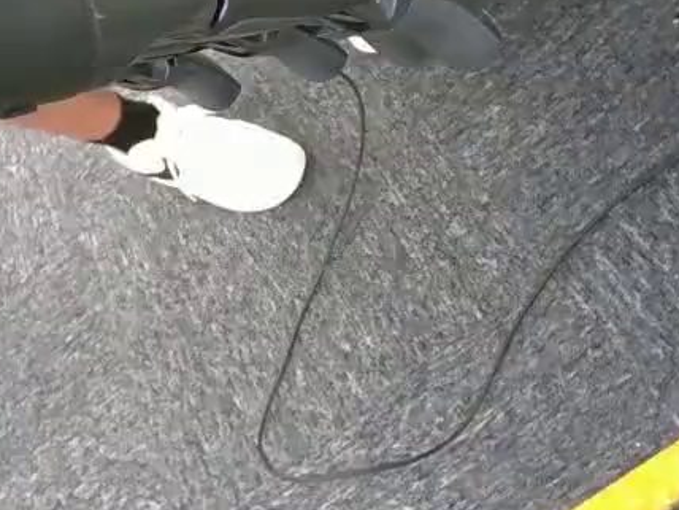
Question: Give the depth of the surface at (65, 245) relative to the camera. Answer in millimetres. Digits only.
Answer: 1032

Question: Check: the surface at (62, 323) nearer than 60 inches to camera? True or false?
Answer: True

